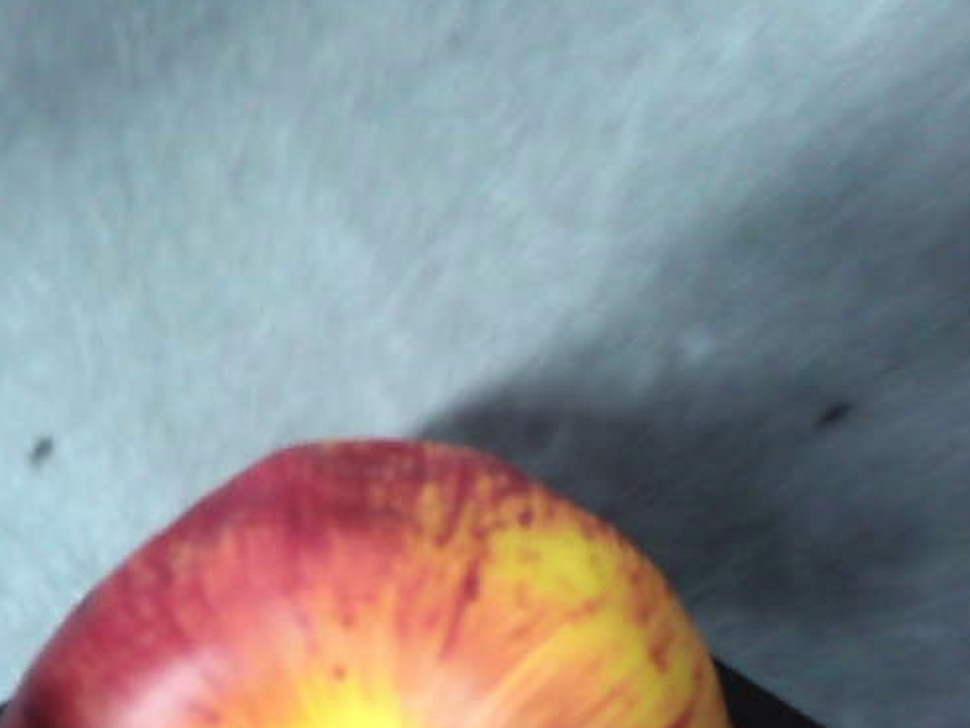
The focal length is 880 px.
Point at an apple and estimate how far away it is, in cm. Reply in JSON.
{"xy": [390, 685], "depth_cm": 6.6}
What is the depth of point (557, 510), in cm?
7.7
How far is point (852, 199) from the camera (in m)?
0.123
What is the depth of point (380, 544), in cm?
7.0
